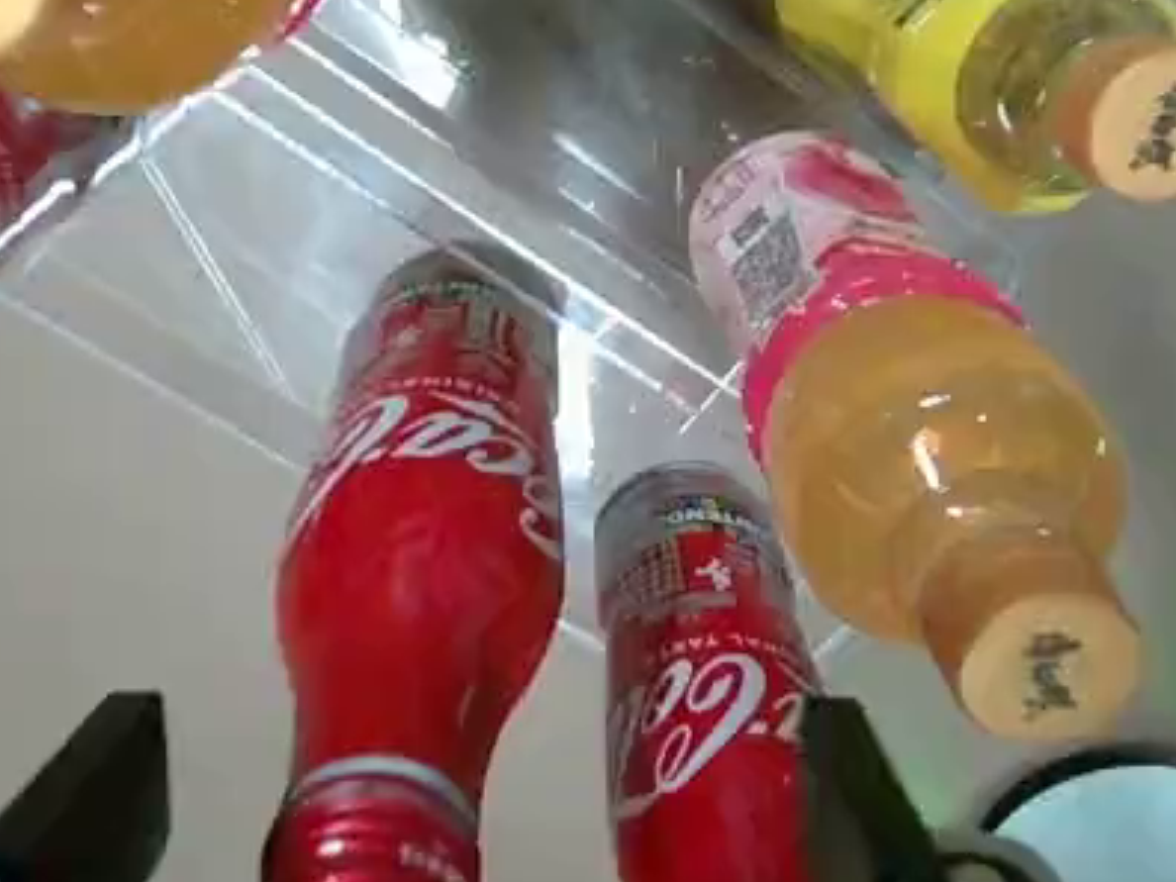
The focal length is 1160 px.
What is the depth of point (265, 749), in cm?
56.5
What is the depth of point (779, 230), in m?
0.30
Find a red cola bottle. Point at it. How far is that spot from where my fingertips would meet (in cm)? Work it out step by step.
Where the fingertips would meet: at (490, 720), depth ~ 15.6 cm
Red cola bottle: at (423, 580), depth ~ 18.4 cm
Forward = object depth - fingertip depth = 18.4 - 15.6 = 2.8 cm
Right of the fingertips ~ -1.2 cm
Down from the fingertips ~ -1.3 cm
Straight-line distance = sqrt(forward**2 + right**2 + down**2) = sqrt(2.8**2 + (-1.2)**2 + (-1.3)**2) = 3.3 cm
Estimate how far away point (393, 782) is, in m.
0.15
